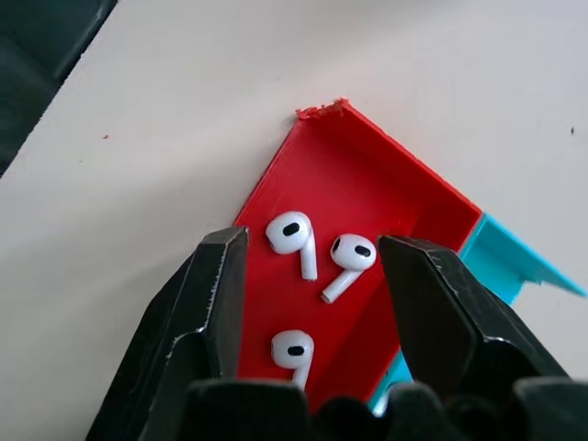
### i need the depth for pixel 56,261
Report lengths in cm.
12.4 centimeters

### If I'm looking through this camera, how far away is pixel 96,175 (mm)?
125 millimeters

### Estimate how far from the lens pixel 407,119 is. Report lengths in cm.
15.3 centimeters

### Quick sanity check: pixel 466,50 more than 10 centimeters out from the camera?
yes

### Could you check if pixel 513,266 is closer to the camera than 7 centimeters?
no

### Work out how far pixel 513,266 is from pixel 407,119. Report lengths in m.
0.086 meters

